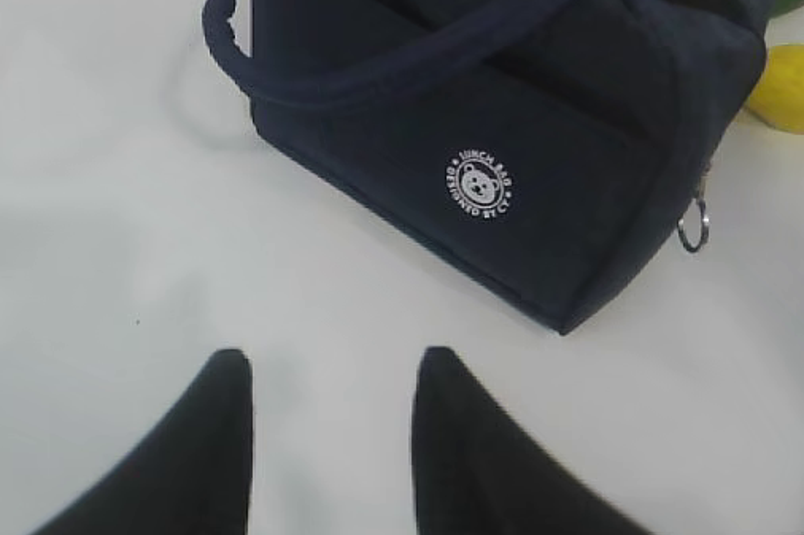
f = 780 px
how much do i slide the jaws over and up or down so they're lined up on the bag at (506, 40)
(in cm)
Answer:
Right by 6.9 centimeters; up by 2.4 centimeters
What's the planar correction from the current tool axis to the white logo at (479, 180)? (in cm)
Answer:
Right by 7.5 centimeters; down by 5.4 centimeters
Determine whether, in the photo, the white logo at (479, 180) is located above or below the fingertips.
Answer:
Above
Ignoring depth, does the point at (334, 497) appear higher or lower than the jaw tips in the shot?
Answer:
Lower
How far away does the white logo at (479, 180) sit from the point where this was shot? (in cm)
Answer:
Approximately 38.4 centimeters
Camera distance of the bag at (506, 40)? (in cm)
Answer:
Approximately 30.5 centimeters
